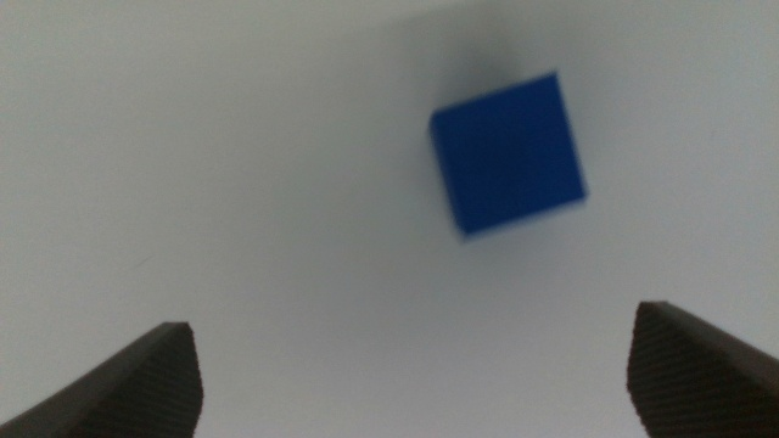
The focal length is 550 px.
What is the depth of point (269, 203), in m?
0.26
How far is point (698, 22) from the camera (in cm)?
25.3
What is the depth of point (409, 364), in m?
0.27
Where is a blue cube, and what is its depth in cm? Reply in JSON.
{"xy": [502, 133], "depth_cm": 21.1}
